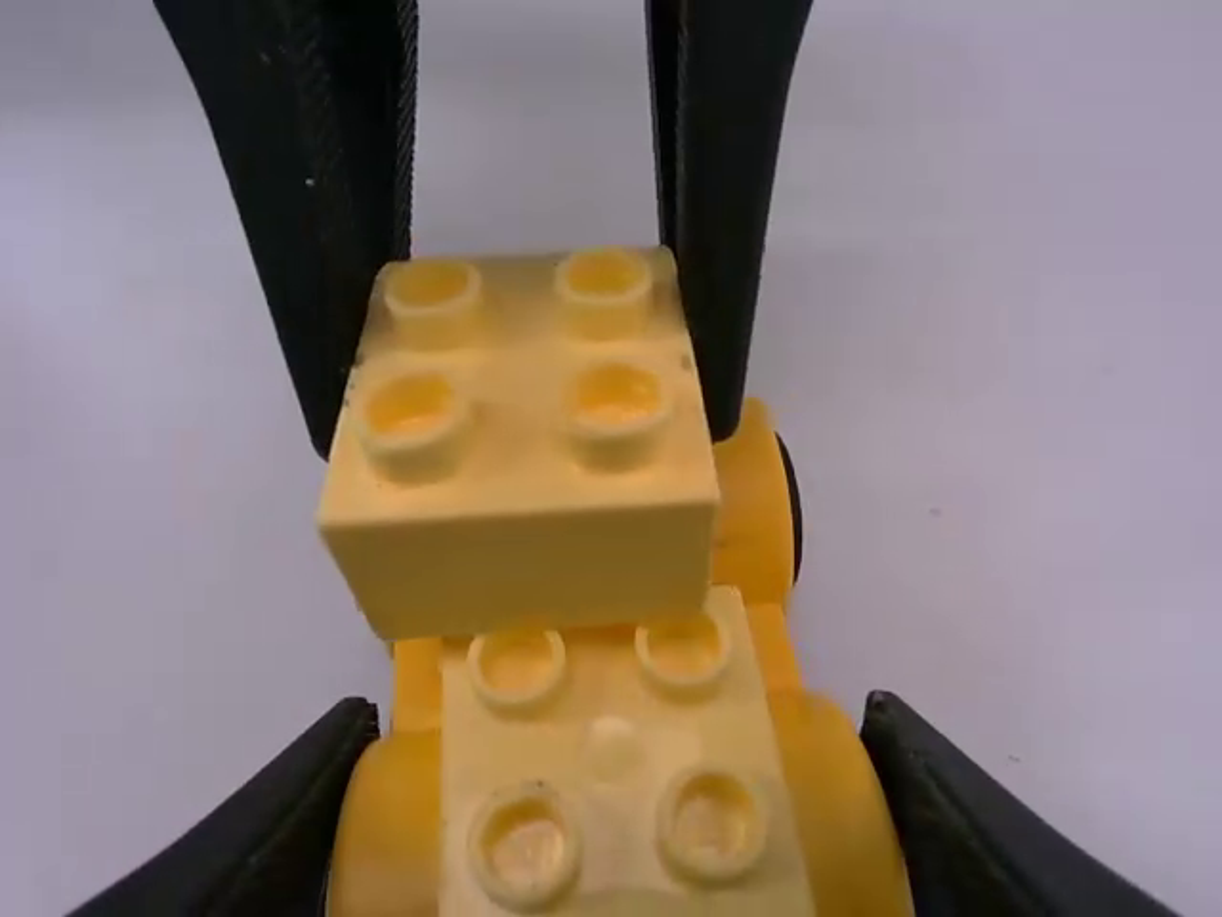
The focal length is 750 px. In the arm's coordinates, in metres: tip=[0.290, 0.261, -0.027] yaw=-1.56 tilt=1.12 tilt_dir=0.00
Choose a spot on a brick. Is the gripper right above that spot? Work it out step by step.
Brick: pixel (522, 560)
Going straight down, the gripper lands at: (618, 741)
Gap right in the picture ~ -0.009 m
Gap up in the picture ~ 0.003 m
Picture right, in the arm's axes = (cos(yaw), sin(yaw)) = (cos(-1.56), sin(-1.56)) = (0.011, -1.000)
Picture up, in the arm's axes = (-sin(yaw), cos(yaw)) = (1.000, 0.011)
Move = gap right * picture right + gap up * picture up = -0.009 * (0.011, -1.000) + 0.003 * (1.000, 0.011) = (0.003, 0.009) m
Goal = tip + move = (0.290, 0.261) + (0.003, 0.009) = (0.293, 0.270) m
Distance to move = sqrt(0.003**2 + 0.009**2) = 0.009 m
Lined up (within 0.02 m)? 0.009 < 0.02, so yes
